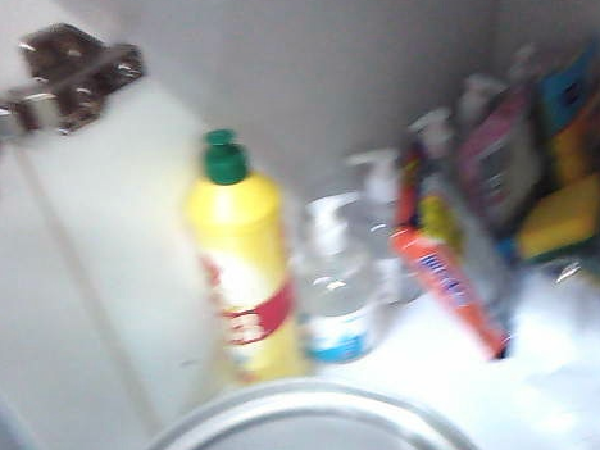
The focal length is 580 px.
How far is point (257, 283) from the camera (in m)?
0.394
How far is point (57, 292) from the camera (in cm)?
33.4
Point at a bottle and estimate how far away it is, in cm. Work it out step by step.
Pixel: (233, 203)
Edges: (202, 261), (285, 248)
Apparent size = √((285 - 202)² + (261 - 248)²) = 84 px
Real size ≈ 5.4 cm
Depth = focal length × real size / apparent size = 580 × 5.4 / 84 = 37.3 cm
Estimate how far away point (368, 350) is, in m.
0.519
